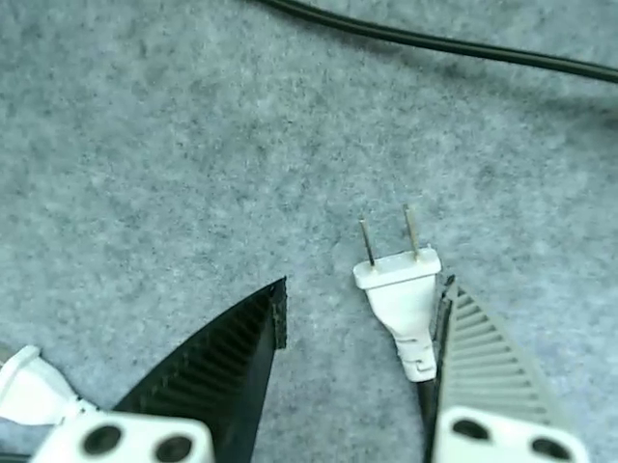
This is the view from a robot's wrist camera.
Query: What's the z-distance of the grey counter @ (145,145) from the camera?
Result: 5.3 inches.
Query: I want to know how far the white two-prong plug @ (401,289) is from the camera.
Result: 5.1 inches.
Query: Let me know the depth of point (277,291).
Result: 4.8 inches.
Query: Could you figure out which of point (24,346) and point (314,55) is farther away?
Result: Point (24,346).
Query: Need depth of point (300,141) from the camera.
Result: 5.1 inches.
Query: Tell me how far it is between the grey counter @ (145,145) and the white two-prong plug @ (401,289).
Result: 3.5 inches.
